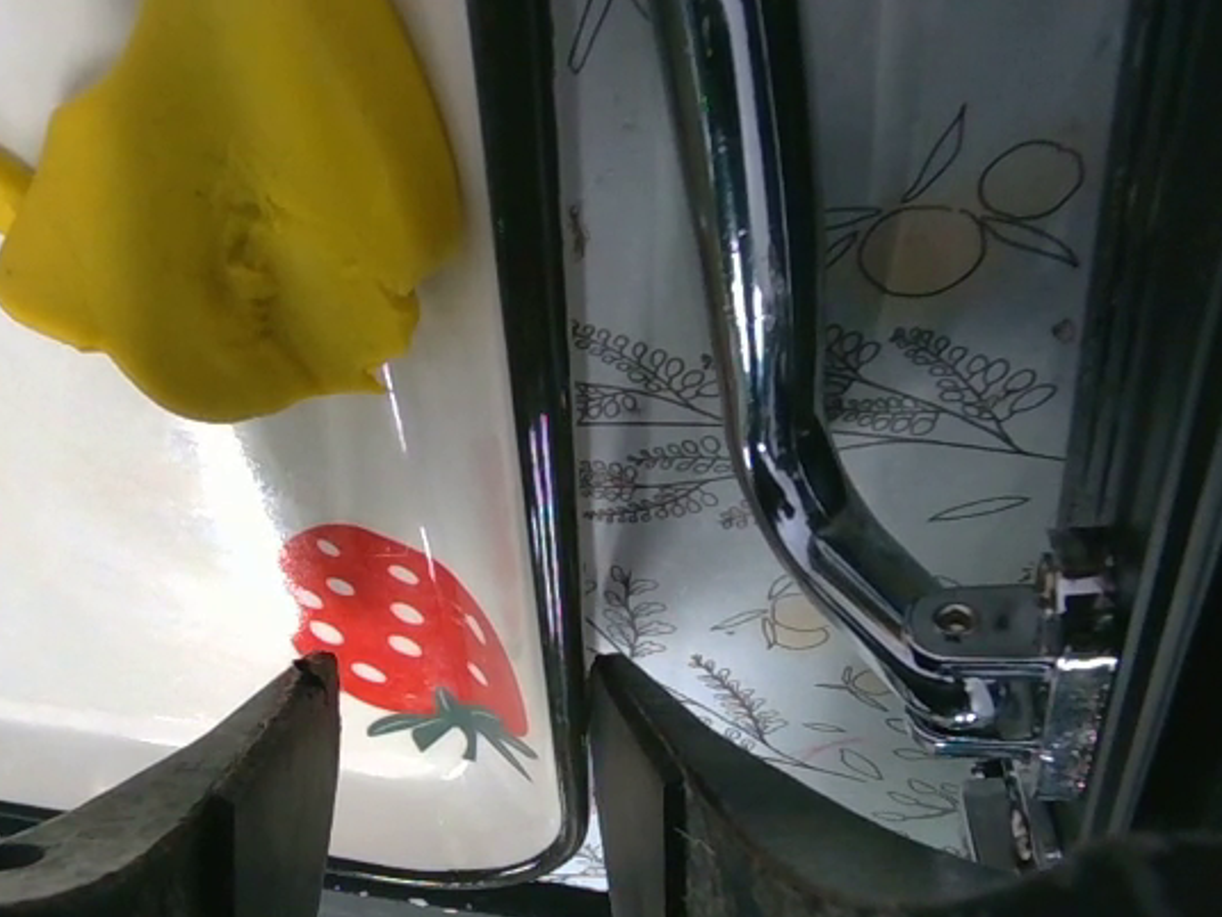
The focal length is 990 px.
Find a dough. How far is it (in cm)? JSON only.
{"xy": [240, 220], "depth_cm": 9.5}
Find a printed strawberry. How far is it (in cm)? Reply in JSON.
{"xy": [395, 614], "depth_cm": 15.9}
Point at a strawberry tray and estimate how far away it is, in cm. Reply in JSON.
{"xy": [106, 553], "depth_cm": 16.4}
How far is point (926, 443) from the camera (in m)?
0.115
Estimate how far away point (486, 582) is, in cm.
14.7
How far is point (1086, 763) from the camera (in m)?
0.096
